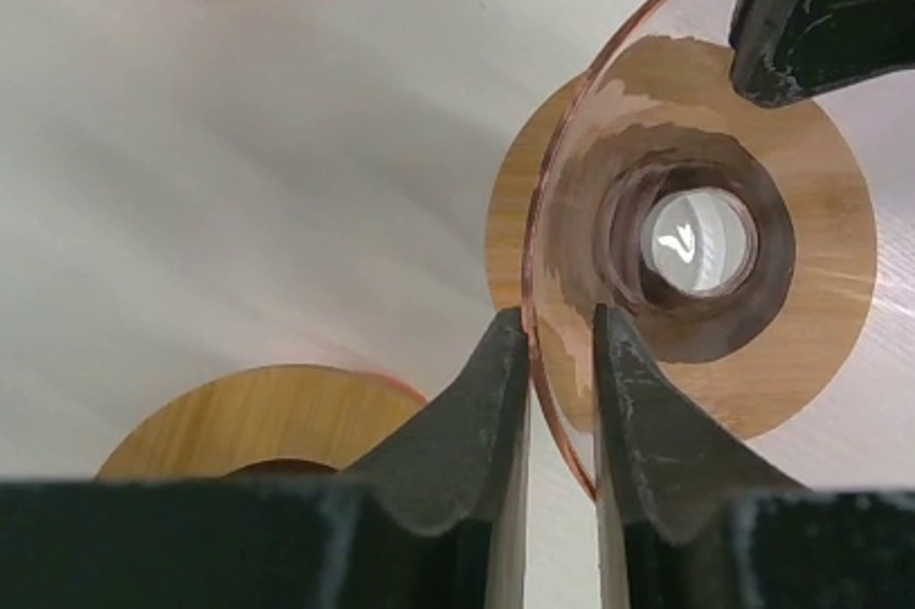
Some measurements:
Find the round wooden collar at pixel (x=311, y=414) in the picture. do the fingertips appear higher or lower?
higher

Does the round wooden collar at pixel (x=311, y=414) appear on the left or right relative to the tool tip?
left

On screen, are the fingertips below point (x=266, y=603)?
no

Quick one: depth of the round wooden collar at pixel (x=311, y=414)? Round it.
approximately 10 inches

